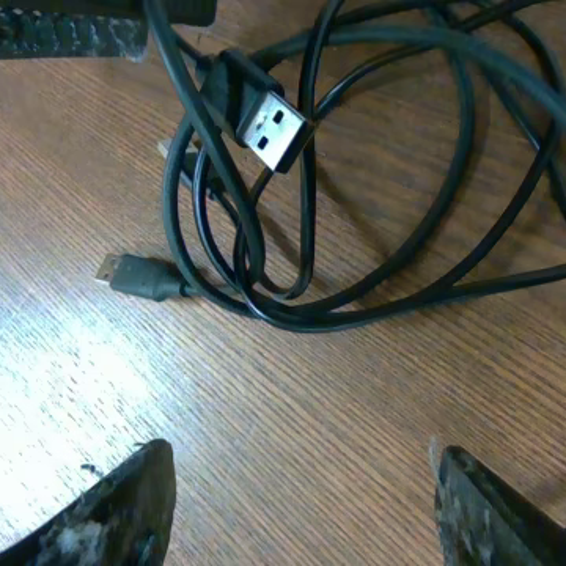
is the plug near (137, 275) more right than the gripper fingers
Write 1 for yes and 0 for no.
0
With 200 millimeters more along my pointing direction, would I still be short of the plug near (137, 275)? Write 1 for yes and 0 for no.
0
